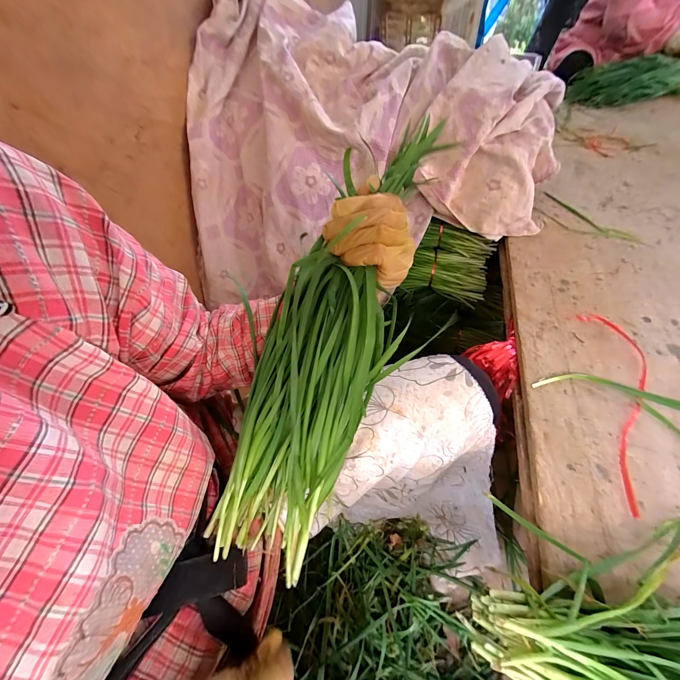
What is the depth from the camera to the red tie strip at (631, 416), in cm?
35.8
